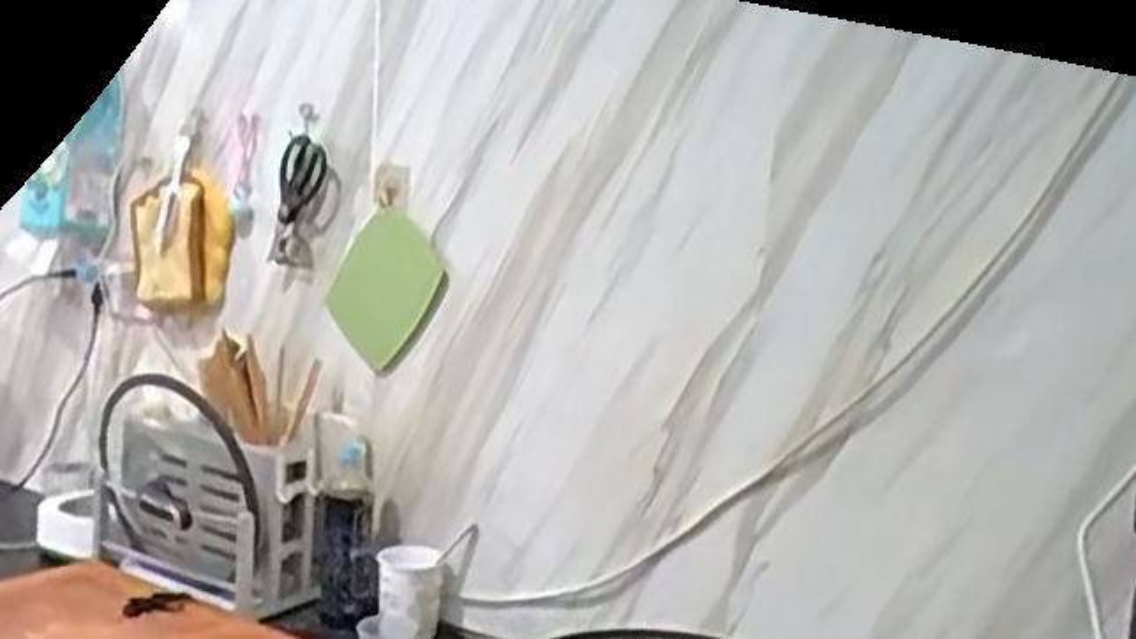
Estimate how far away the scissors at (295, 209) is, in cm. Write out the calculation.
Edge pixels: (308, 133), (284, 265)
Real size across the view ~ 17.2 cm
Apparent size = sqrt((308 - 284)**2 + (265 - 133)**2) = 134 px
Focal length ~ 1160 px
Distance = focal length * real size / apparent size = 1160 * 17.2 / 134 = 148.9 cm
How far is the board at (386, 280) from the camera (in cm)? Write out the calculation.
Edge pixels: (423, 231), (348, 343)
Real size across the view ~ 16.8 cm
Apparent size = sqrt((423 - 348)**2 + (343 - 231)**2) = 135 px
Distance = focal length * real size / apparent size = 1160 * 16.8 / 135 = 144.4 cm
